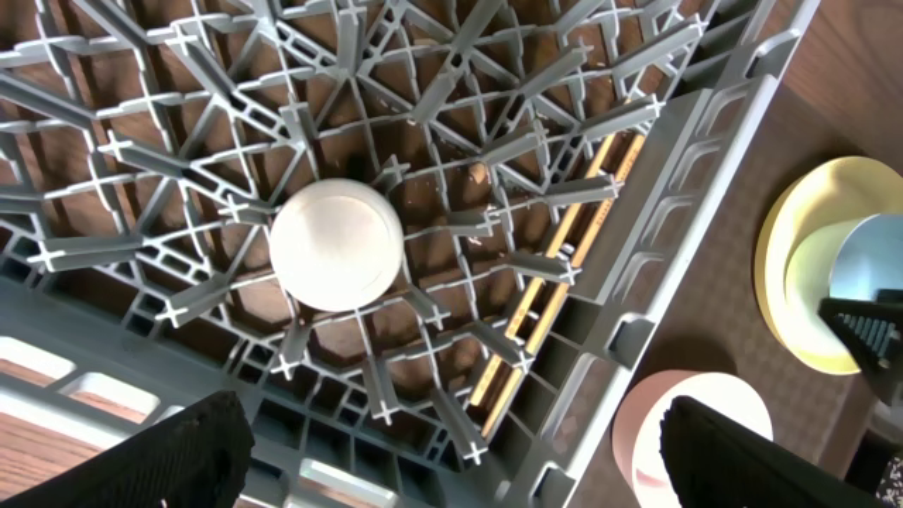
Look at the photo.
> If each half of the frame held a separate inventory, which half's inventory, right or left, would be missing the dish rack at 663,170?
(A) right
(B) left
(B)
> If a vertical line through the gripper splits the frame and I delete the piece lacking the white cup, is it the left or right piece that gets deleted?
(A) right
(B) left
(A)
> Select true or false: in the wrist camera view, the gripper is to the left of the white cup.
(A) true
(B) false
(B)
> Would shoving the dish rack at 663,170 rightward bring it closer to the middle of the picture?
(A) yes
(B) no
(B)
